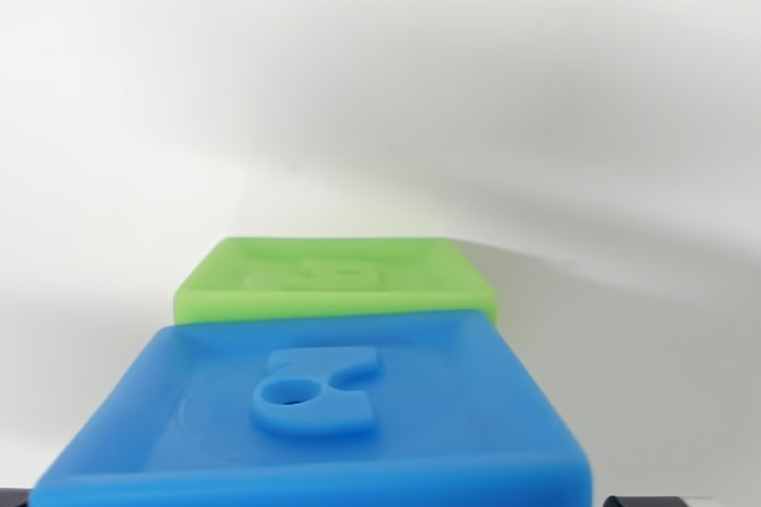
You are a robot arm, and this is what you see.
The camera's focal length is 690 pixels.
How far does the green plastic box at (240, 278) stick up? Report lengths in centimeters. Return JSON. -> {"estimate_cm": 5.5}
